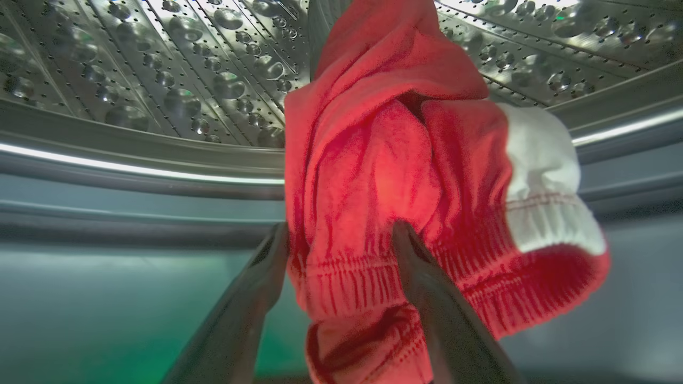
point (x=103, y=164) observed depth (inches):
4.8
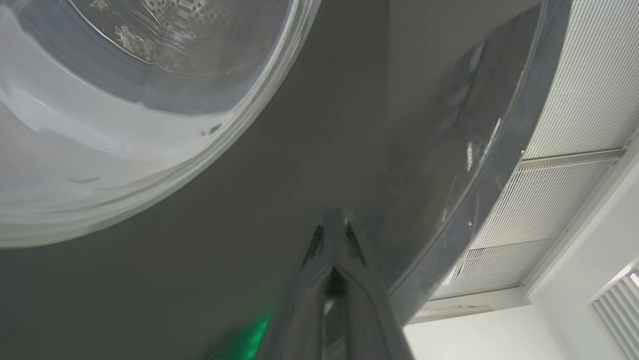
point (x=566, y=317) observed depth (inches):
86.0
